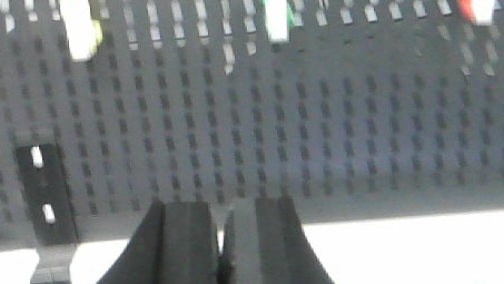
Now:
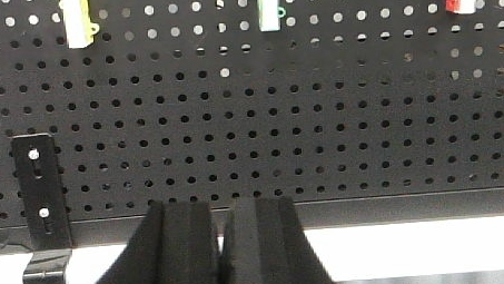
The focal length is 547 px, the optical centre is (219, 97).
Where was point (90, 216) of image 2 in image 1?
[96, 214]
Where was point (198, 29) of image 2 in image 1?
[203, 33]
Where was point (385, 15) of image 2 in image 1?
[396, 14]
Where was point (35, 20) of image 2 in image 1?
[35, 24]
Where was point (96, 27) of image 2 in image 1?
[98, 31]
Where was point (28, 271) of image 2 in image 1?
[36, 270]
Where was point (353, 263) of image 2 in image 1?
[357, 263]
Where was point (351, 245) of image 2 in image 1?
[355, 245]
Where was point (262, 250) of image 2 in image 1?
on the gripper
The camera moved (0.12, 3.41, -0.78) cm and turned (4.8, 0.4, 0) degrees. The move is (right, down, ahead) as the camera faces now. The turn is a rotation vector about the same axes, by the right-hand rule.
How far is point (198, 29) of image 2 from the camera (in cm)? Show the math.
Match in image 1: (203, 33)
Lens distortion: small
Corrected for the turn = (203, 33) rotated by (-4.8, -0.4, 0) degrees = (199, 79)
Disparity in y = 79 - 29 = 50 px
Pixels from centre = 79 - 97 = -18 px
Depth = (focal length * move down - pixels from centre * move ahead) / disparity = (547 * 3.41 - (-18) * (-0.78)) / 50 = (1865.27 - 14.04) / 50 = 1851.23 / 50 = 37.0 cm
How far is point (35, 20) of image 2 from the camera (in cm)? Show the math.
Match in image 1: (35, 24)
Lens distortion: small
Corrected for the turn = (35, 24) rotated by (-4.8, -0.4, 0) degrees = (32, 70)
Disparity in y = 70 - 20 = 50 px
Pixels from centre = 70 - 97 = -27 px
Depth = (focal length * move down - pixels from centre * move ahead) / disparity = (547 * 3.41 - (-27) * (-0.78)) / 50 = (1865.27 - 21.06) / 50 = 1844.21 / 50 = 36.9 cm
